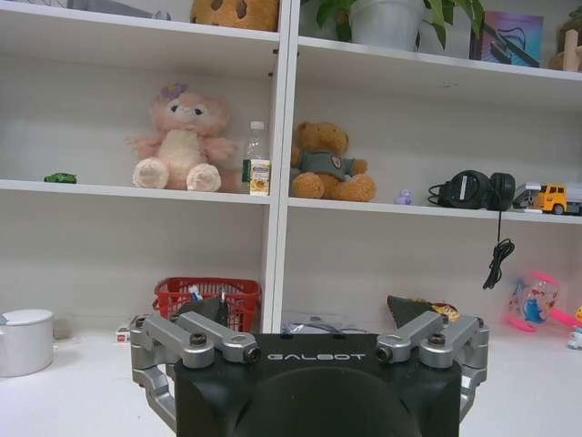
What distance separates the point at (171, 285) from the camera? Answer in centimeters. No need to be exact. Just the number.
94
Can you see the car?
yes
How far into the scene is the point at (536, 244), counting from the camera? Answer in centimeters. No need to be exact. Just the number.
111
